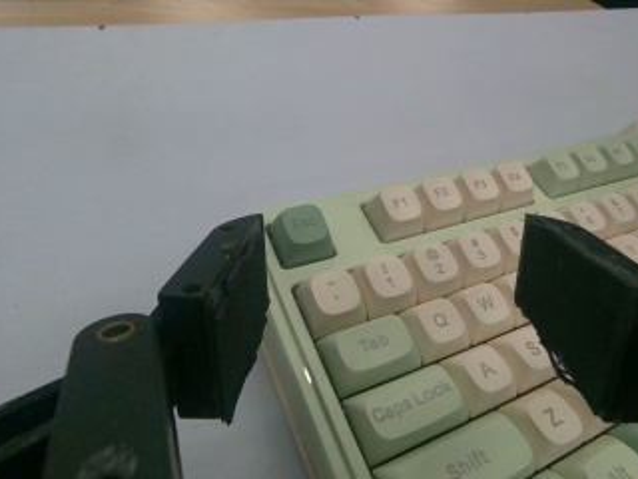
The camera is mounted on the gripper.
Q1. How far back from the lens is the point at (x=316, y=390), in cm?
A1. 12.0 cm.

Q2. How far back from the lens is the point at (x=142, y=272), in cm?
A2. 17.2 cm.

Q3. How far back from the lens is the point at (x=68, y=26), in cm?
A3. 30.1 cm.

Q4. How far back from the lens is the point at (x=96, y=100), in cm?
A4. 24.5 cm.

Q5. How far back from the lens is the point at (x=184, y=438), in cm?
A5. 13.3 cm.

